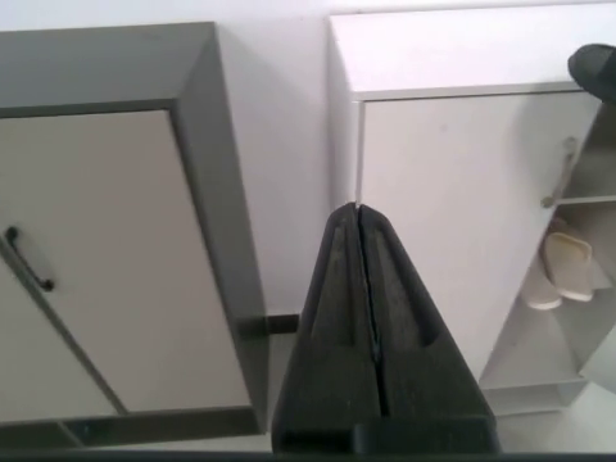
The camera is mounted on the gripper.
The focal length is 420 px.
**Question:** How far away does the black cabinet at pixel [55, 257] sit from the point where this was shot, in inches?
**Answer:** It's roughly 19.1 in from the lens.

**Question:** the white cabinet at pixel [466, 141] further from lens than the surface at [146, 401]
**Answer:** No.

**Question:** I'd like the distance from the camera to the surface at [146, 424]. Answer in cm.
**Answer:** About 81.8 cm.

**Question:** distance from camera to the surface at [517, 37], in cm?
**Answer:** About 46.0 cm.

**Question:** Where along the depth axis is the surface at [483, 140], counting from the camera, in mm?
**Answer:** The camera is 402 mm from the surface at [483, 140].

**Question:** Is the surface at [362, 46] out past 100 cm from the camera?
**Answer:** No.

